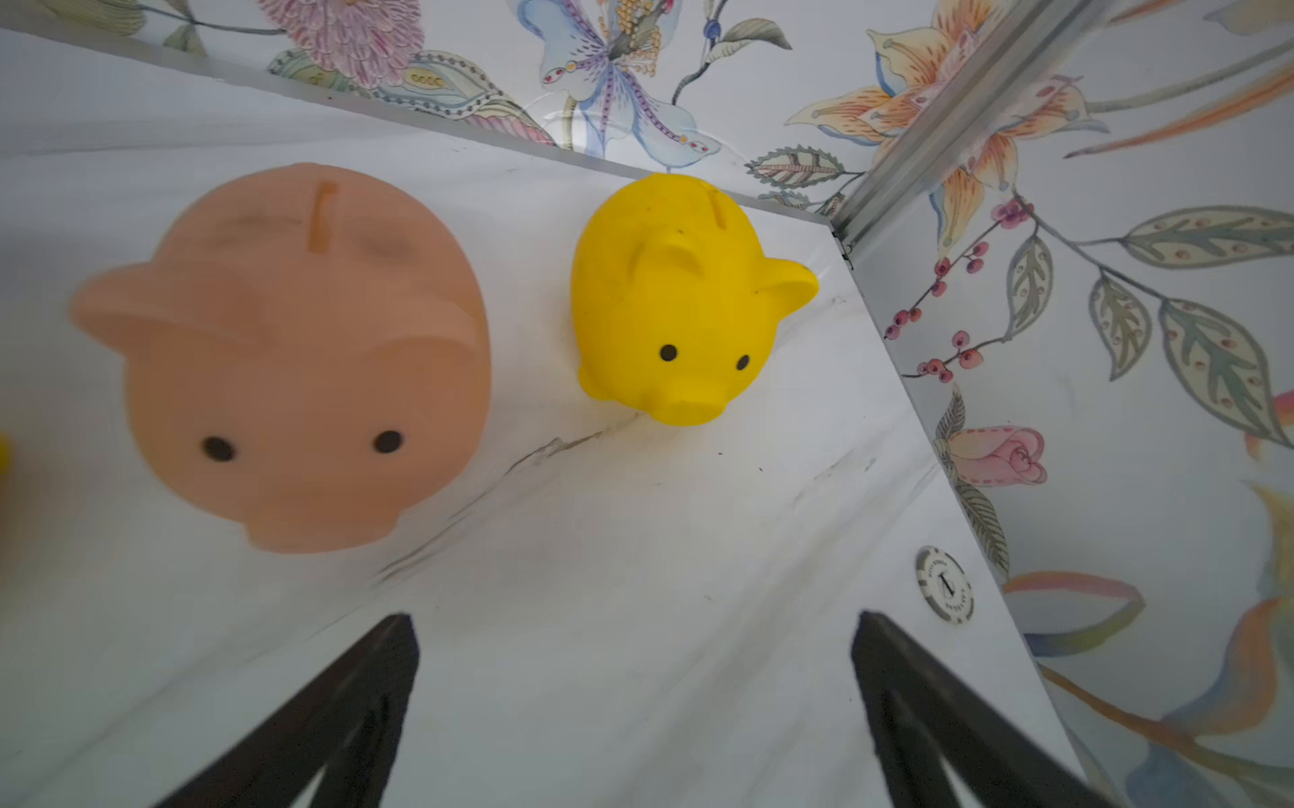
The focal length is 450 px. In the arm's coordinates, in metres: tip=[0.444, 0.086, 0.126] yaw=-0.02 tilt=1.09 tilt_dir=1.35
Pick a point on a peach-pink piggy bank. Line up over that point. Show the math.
Peach-pink piggy bank: pixel (298, 334)
Spot straight below the gripper: (535, 677)
Error right in the image ≈ -0.084 m
Error up in the image ≈ 0.059 m
Image right, in the arm's axes = (cos(yaw), sin(yaw)) = (cos(-0.02), sin(-0.02)) = (1.000, -0.020)
Image up, in the arm's axes = (-sin(yaw), cos(yaw)) = (0.020, 1.000)
Move = error right × image right + error up × image up = -0.084 × (1.000, -0.020) + 0.059 × (0.020, 1.000) = (-0.083, 0.061) m
Goal = tip + move = (0.444, 0.086) + (-0.083, 0.061) = (0.361, 0.147) m
Length of the move = √((-0.083)² + 0.061²) = 0.103 m
Lined up to begin with (within 0.02 m)? 0.103 ≥ 0.02, so no
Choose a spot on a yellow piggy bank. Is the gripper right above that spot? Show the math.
Yellow piggy bank: pixel (680, 295)
Spot straight below the gripper: (535, 677)
Error right in the image ≈ 0.026 m
Error up in the image ≈ 0.120 m
Image right, in the arm's axes = (cos(yaw), sin(yaw)) = (cos(-0.02), sin(-0.02)) = (1.000, -0.020)
Image up, in the arm's axes = (-sin(yaw), cos(yaw)) = (0.020, 1.000)
Move = error right × image right + error up × image up = 0.026 × (1.000, -0.020) + 0.120 × (0.020, 1.000) = (0.028, 0.119) m
Goal = tip + move = (0.444, 0.086) + (0.028, 0.119) = (0.472, 0.205) m
Length of the move = √(0.028² + 0.119²) = 0.122 m
Lined up (within 0.02 m)? 0.122 ≥ 0.02, so no
